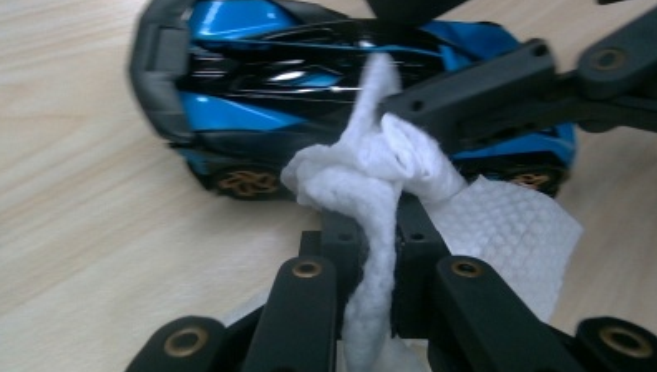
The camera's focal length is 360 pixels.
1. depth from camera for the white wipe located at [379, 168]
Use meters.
0.080m.
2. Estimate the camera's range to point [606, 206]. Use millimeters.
140mm.
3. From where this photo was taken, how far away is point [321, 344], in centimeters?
4.8cm.
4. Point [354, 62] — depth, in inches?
4.2in.
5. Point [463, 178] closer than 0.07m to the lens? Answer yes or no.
No.
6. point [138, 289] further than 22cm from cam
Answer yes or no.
No.
